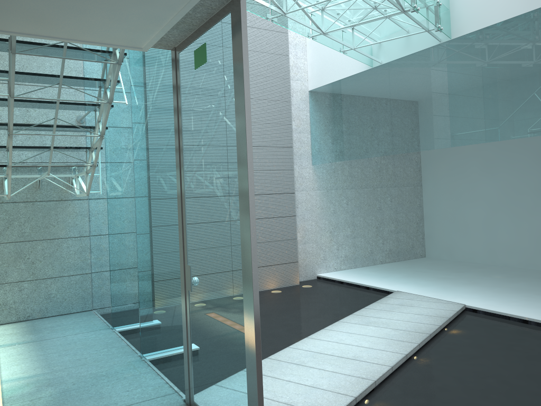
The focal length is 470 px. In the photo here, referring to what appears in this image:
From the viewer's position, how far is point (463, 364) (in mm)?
3248

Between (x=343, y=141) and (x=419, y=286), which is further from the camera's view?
(x=343, y=141)

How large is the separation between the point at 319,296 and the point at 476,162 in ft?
11.0

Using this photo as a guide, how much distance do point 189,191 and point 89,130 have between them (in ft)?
6.06

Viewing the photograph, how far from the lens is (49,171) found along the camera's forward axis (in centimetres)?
407

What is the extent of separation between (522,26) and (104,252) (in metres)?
4.30

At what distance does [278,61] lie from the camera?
248 inches

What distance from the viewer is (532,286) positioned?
534cm

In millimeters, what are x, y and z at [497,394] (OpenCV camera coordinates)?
(1341, 1224, 2766)

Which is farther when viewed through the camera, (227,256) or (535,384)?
(535,384)

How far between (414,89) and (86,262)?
404 centimetres

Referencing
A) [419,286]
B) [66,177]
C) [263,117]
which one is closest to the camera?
[66,177]

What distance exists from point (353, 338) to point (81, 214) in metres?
3.17

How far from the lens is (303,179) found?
6663mm

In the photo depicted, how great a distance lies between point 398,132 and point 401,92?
1.48 ft

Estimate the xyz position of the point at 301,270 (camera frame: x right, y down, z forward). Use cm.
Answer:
(43, 118, 658)

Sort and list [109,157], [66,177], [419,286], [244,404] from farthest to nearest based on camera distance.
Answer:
[419,286]
[66,177]
[109,157]
[244,404]

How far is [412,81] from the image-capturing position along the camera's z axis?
16.8 ft

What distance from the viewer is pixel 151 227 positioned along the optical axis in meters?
3.19

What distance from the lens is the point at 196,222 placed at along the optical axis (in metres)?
2.49

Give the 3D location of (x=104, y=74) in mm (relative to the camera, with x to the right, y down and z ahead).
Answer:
(-1505, -1016, 4254)

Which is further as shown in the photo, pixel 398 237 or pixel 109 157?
pixel 398 237

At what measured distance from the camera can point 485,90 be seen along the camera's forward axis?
4.39 meters
